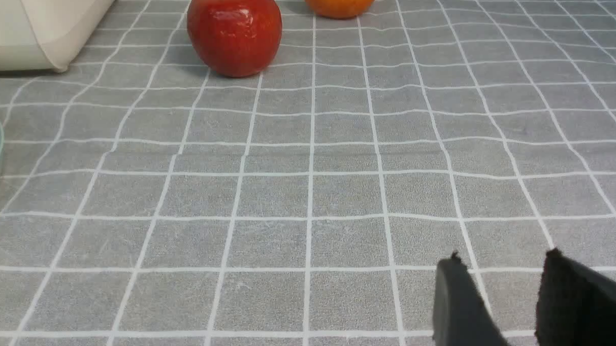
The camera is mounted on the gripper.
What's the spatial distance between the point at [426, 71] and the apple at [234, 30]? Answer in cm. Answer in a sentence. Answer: Going straight from the point at [426, 71] to the apple at [234, 30] covers 18.2 cm.
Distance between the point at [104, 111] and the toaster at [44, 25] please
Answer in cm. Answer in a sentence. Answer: The 3D distance between the point at [104, 111] and the toaster at [44, 25] comes to 8.9 cm.
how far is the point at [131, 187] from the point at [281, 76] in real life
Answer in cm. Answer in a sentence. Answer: The direct distance between the point at [281, 76] and the point at [131, 187] works out to 17.9 cm.
